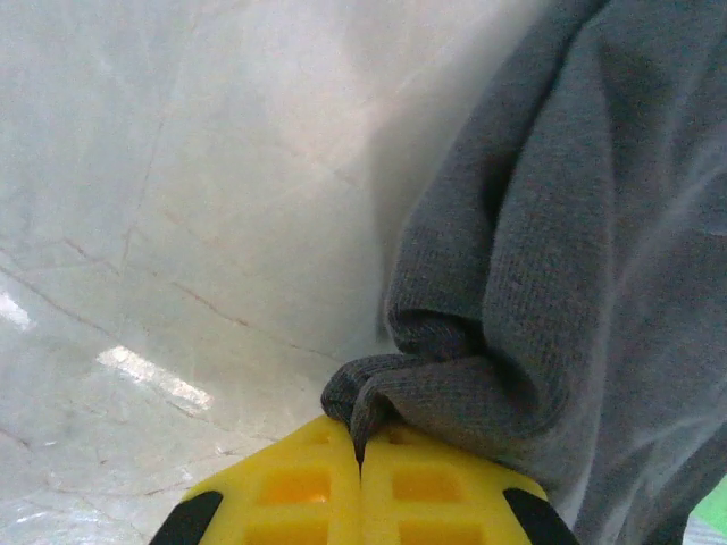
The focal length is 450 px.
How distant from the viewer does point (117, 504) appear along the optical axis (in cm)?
9.8

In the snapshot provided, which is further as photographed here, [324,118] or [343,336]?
[343,336]

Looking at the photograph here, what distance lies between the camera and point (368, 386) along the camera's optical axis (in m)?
0.081

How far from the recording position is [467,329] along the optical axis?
3.38 inches

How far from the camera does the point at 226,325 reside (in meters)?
0.088

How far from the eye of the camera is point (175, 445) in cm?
9.7

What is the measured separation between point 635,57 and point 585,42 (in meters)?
0.012

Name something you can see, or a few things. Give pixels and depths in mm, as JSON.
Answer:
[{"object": "grey knit fabric", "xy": [545, 284], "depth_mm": 78}]

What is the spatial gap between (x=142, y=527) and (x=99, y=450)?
0.092 ft

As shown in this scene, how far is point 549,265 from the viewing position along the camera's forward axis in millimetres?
79

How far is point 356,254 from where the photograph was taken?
0.092 metres

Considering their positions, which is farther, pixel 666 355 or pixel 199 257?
pixel 666 355

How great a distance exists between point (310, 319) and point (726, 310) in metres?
0.139

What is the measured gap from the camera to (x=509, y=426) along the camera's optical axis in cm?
7.7

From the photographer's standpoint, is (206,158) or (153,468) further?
(153,468)

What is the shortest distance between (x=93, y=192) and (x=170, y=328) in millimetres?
28

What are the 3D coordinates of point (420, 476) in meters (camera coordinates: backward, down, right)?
(-0.071, 0.032, 0.010)

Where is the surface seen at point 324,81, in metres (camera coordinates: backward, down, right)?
(-0.074, -0.032, -0.005)
